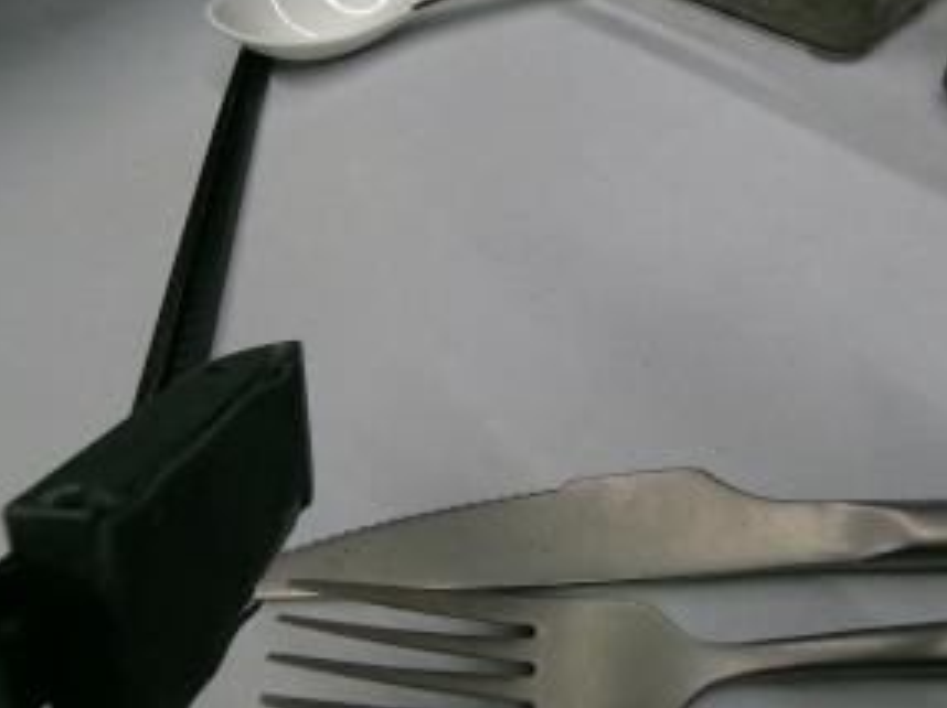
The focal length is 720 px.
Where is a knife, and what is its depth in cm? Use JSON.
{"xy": [650, 524], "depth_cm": 12.9}
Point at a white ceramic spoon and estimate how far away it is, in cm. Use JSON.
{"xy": [293, 24], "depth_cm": 24.9}
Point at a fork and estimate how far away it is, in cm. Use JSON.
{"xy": [607, 656], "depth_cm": 11.5}
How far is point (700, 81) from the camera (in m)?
0.22
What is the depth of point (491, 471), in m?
0.14
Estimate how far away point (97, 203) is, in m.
0.22
